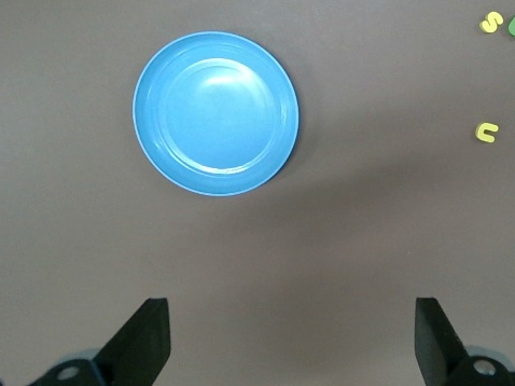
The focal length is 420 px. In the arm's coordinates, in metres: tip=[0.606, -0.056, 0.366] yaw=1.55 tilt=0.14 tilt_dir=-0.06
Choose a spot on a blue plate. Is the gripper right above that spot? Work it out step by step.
Blue plate: pixel (214, 104)
Where the gripper would land: (313, 131)
Offset right in the picture ≈ -0.120 m
Offset up in the picture ≈ 0.038 m
Picture right, in the arm's axes = (cos(yaw), sin(yaw)) = (cos(1.55), sin(1.55)) = (0.021, 1.000)
Picture up, in the arm's axes = (-sin(yaw), cos(yaw)) = (-1.000, 0.021)
Move = offset right * picture right + offset up * picture up = -0.120 * (0.021, 1.000) + 0.038 * (-1.000, 0.021) = (-0.041, -0.119) m
Goal = tip + move = (0.606, -0.056) + (-0.041, -0.119) = (0.565, -0.175) m
Length of the move = sqrt((-0.041)^2 + (-0.119)^2) = 0.126 m
Lined up (within 0.02 m)? 0.126 >= 0.02, so no
